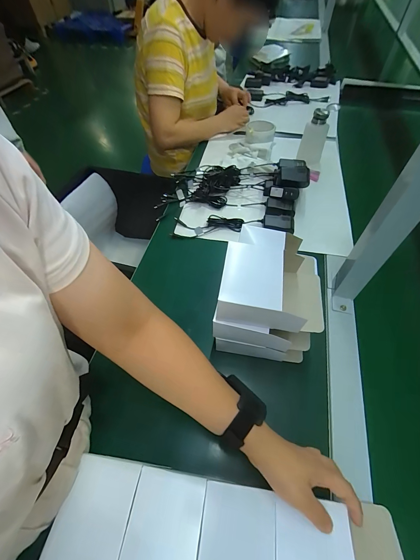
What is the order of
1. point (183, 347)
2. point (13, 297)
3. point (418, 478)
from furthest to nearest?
point (418, 478) → point (183, 347) → point (13, 297)

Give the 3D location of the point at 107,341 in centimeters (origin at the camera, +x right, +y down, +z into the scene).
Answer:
(-11.2, 6.7, 28.6)

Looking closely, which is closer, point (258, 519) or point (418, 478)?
point (258, 519)

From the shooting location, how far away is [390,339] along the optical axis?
2.125ft

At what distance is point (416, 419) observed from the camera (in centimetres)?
63.6

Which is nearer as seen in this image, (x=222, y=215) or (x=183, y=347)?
(x=183, y=347)

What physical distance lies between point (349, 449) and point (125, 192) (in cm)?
100.6

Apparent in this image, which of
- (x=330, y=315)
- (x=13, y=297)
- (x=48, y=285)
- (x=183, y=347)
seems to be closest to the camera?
(x=13, y=297)

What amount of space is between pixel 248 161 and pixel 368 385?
2.251 ft

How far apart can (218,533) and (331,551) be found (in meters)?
0.119

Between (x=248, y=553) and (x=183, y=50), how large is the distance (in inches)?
39.74

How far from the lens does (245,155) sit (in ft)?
2.622

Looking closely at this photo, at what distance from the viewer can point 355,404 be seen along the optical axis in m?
0.487

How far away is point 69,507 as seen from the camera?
0.971ft

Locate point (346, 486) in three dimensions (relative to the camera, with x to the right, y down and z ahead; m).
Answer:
(0.153, 0.231, 0.292)

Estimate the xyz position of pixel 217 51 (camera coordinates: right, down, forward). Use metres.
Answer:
(0.040, -1.172, 1.334)

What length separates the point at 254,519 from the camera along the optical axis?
29.2cm

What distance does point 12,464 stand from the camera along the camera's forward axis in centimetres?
18.5

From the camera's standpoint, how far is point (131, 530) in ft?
0.941

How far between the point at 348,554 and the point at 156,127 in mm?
994

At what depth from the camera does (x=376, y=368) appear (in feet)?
2.198

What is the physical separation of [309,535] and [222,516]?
0.095 m

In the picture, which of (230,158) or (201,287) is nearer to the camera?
(201,287)
